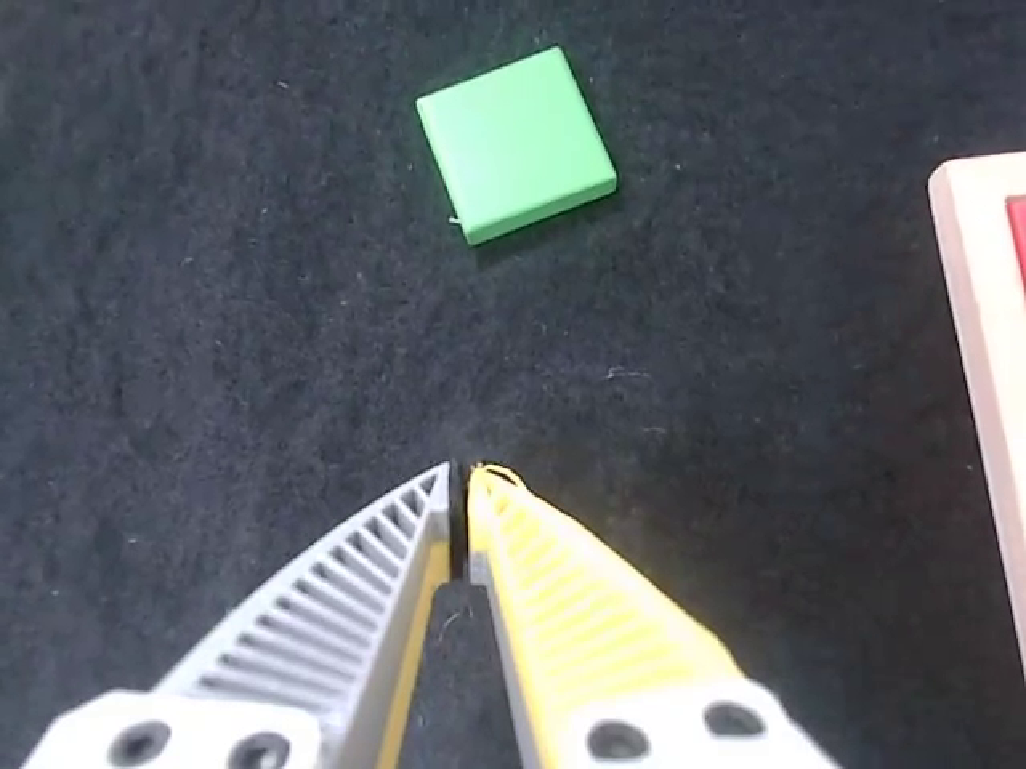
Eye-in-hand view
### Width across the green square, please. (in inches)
1.4 inches.

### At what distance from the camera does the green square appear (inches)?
6.2 inches.

